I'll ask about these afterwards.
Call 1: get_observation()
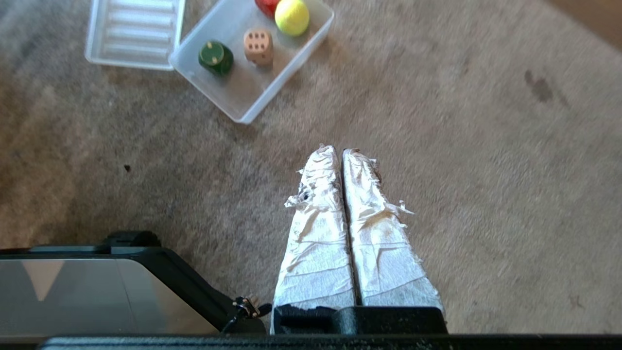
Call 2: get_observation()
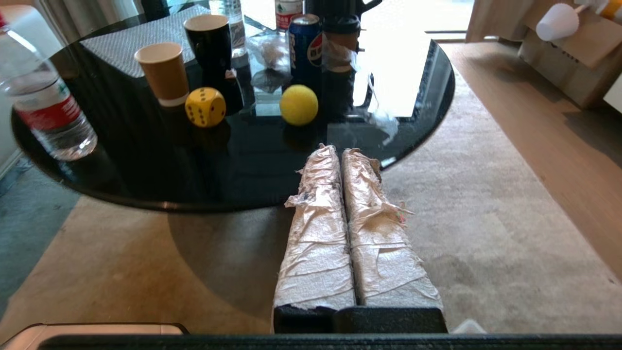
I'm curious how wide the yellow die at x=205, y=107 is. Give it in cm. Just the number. 6.9
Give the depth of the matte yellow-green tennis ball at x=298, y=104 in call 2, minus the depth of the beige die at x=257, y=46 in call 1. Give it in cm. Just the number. -8.2
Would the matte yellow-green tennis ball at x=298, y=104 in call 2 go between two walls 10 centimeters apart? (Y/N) Y.
